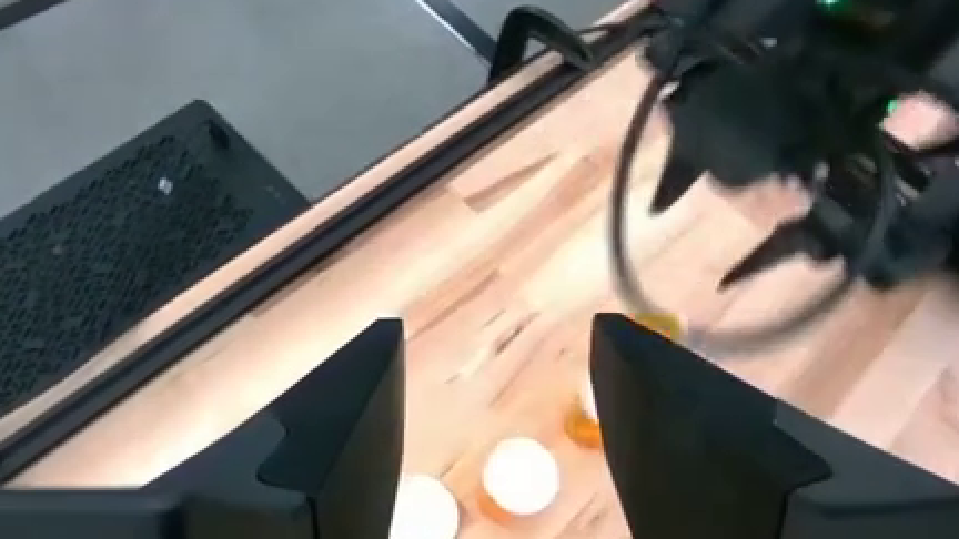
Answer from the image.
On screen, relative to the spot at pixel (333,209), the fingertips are lower.
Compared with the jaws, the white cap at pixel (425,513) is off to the left.
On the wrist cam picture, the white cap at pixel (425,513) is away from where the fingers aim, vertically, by 10 in down.
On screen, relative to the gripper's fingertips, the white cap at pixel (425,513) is lower.
